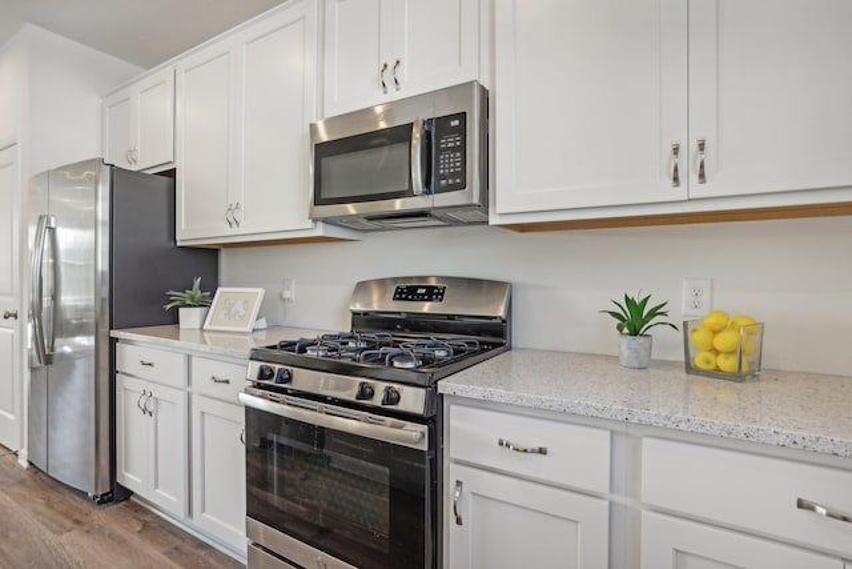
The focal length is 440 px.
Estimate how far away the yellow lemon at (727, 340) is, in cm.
119.5
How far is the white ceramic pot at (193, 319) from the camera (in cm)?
235.5
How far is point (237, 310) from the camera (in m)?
2.318
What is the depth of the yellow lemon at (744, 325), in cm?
120.9
